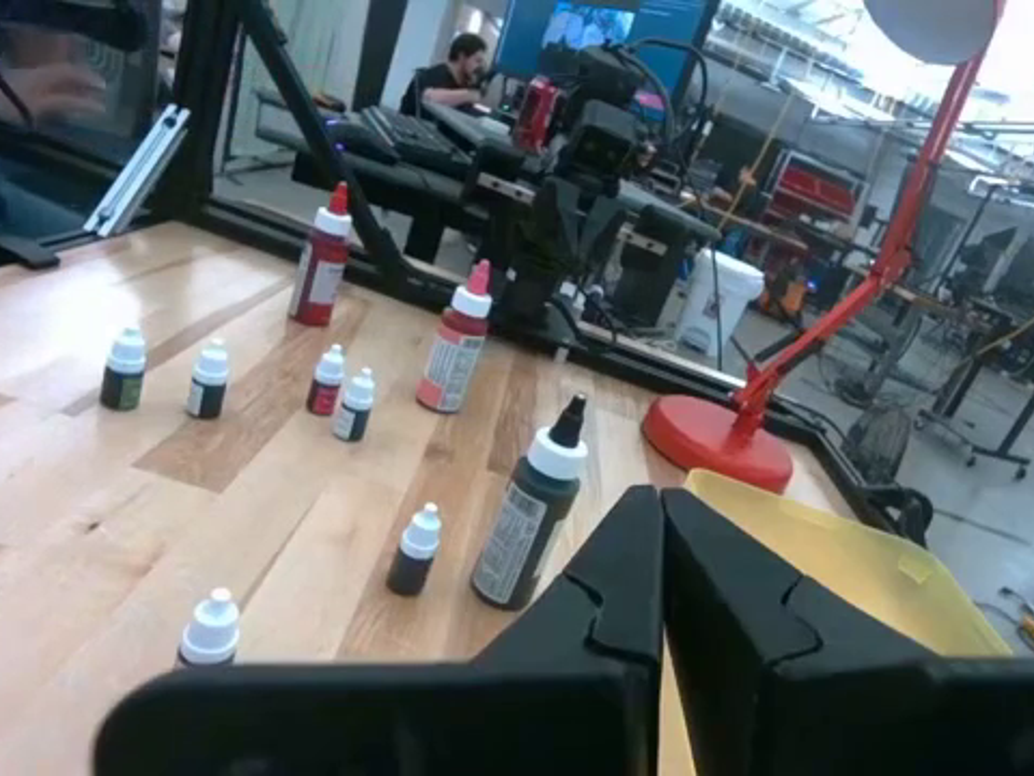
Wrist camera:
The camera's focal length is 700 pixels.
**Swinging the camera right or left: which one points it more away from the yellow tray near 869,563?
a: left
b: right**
a

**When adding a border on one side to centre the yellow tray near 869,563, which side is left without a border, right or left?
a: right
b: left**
b

